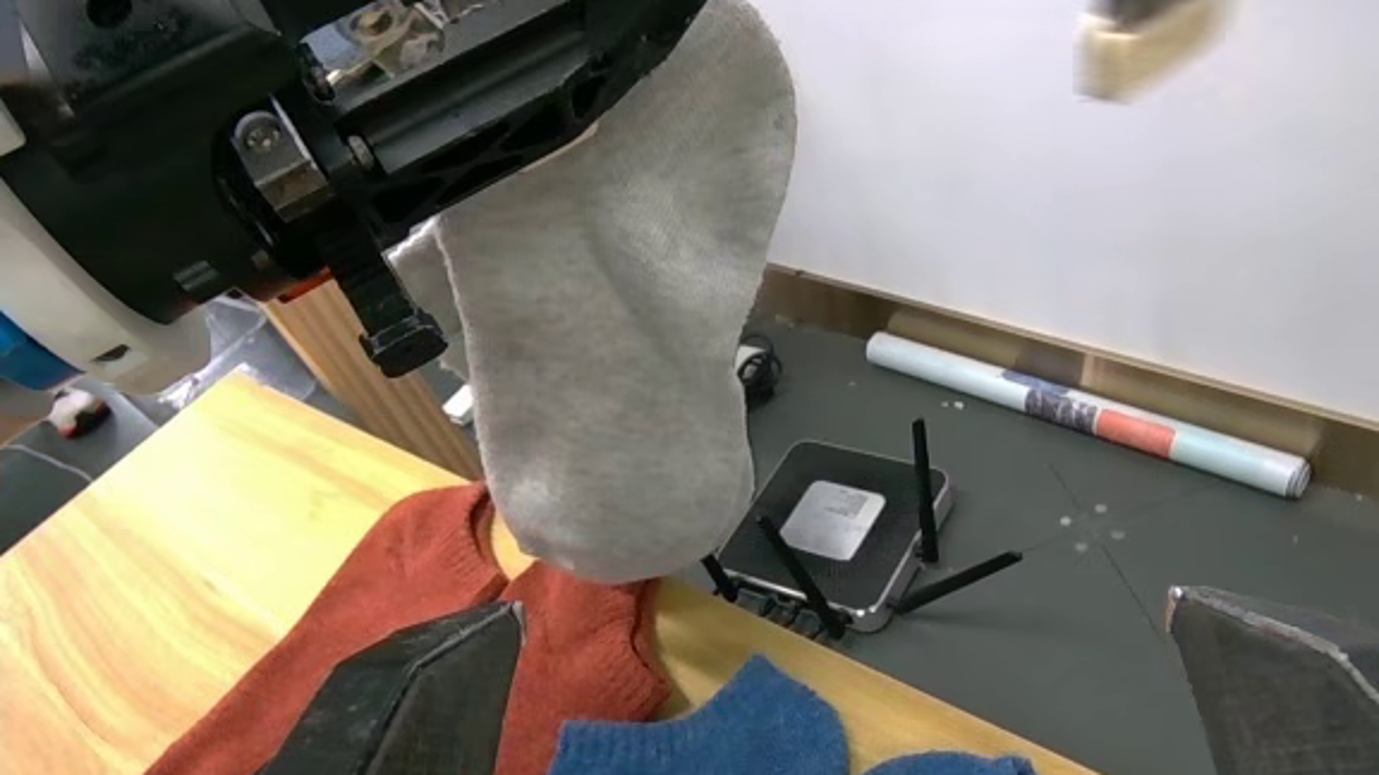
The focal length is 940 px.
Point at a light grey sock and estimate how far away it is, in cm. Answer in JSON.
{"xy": [592, 486], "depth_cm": 27.3}
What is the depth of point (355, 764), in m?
0.067
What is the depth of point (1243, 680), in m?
0.090
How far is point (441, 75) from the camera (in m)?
0.149
